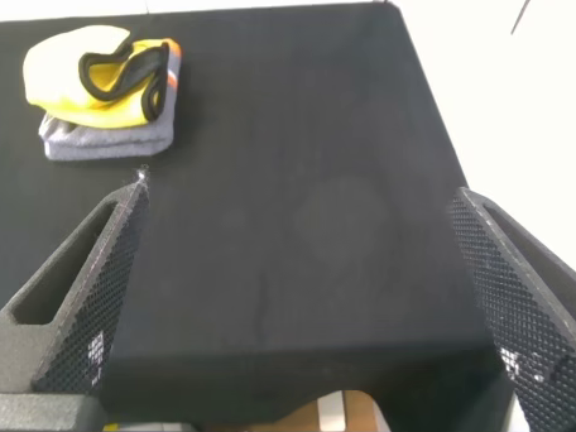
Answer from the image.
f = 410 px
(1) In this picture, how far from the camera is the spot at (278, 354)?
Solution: Depth: 0.38 m.
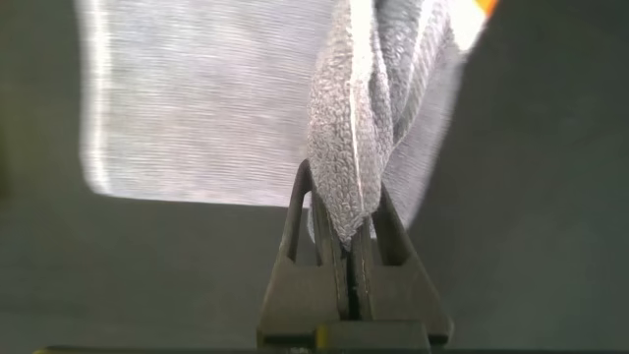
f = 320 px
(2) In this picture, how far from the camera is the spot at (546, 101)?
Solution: Depth: 0.23 m.
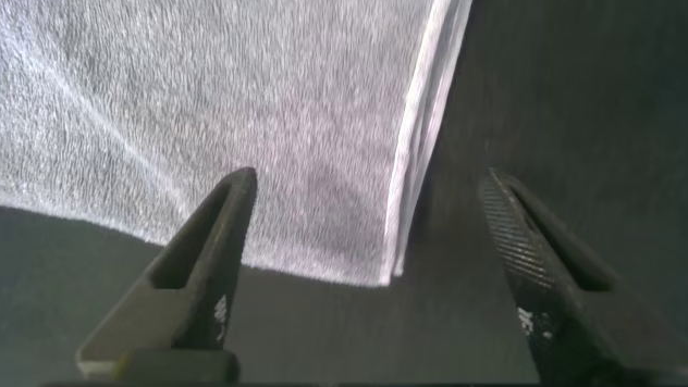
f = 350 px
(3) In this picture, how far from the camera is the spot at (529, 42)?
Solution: Depth: 0.15 m.
